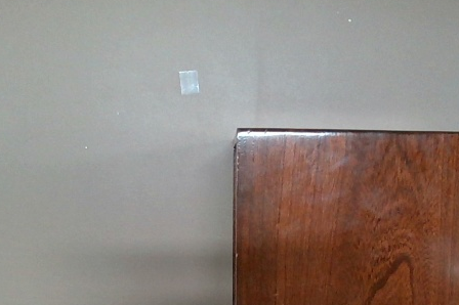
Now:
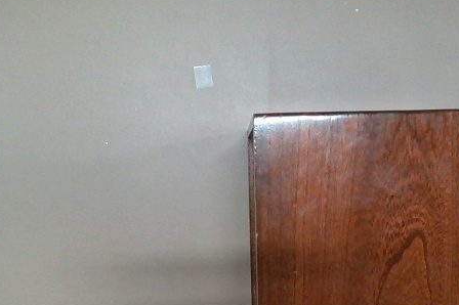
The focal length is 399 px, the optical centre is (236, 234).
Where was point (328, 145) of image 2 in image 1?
[314, 164]
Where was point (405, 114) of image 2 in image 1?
[395, 134]
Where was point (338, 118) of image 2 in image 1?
[326, 135]
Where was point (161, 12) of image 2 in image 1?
[147, 13]
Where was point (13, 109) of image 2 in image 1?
out of view
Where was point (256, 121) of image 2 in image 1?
[240, 136]
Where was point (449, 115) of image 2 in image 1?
[440, 137]
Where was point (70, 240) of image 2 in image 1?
[44, 246]
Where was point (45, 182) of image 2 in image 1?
[20, 186]
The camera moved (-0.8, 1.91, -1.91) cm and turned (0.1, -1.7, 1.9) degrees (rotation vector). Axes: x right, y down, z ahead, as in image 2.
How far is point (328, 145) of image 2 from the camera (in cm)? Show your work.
Match in image 1: (314, 164)
Lens distortion: small
With the camera's turn undone = (314, 164) rotated by (-0.1, 1.7, -1.9) degrees = (324, 162)
Parallax in y = 162 - 145 = 17 px
Pixels from centre = 162 - 234 = -72 px
Depth = (focal length · move down - pixels from centre · move ahead) / parallax = (399 · 1.91 - (-72) · (-1.91)) / 17 = (762.09 - 137.52) / 17 = 624.57 / 17 = 36.7 cm
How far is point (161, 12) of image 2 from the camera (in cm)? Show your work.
Match in image 1: (147, 13)
Lens distortion: small
With the camera's turn undone = (147, 13) rotated by (-0.1, 1.7, -1.9) degrees = (152, 18)
Parallax in x = 152 - 161 = -9 px, too small to triangulate
Estimated depth ≈ 53.7 cm
